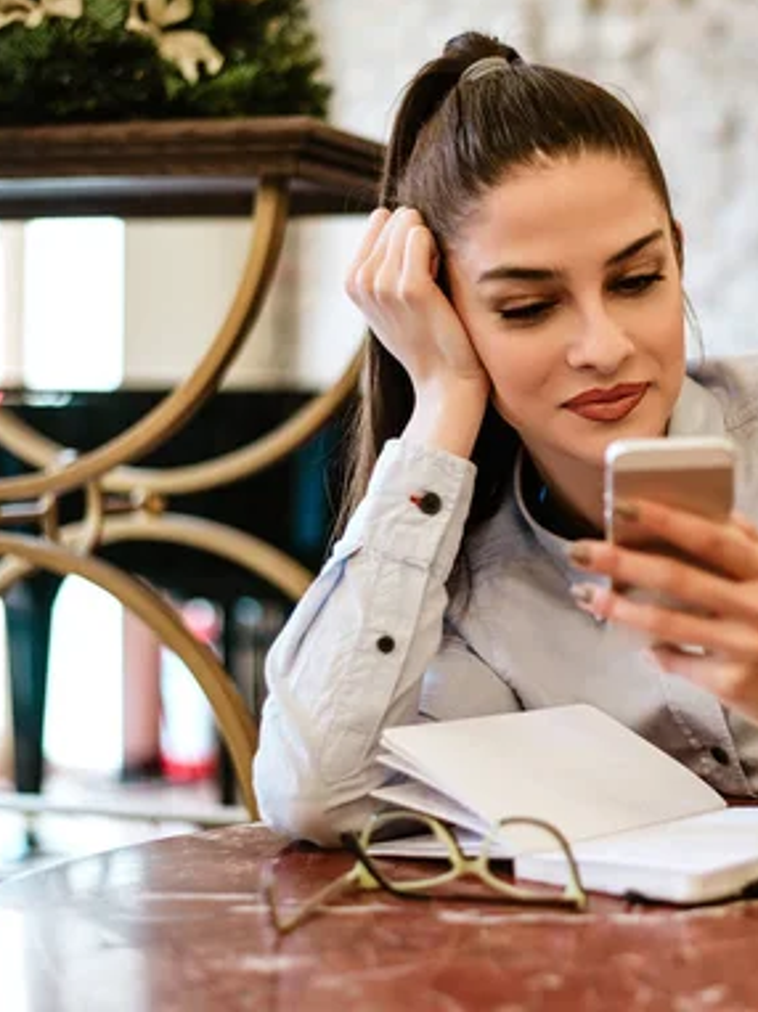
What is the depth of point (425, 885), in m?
1.026
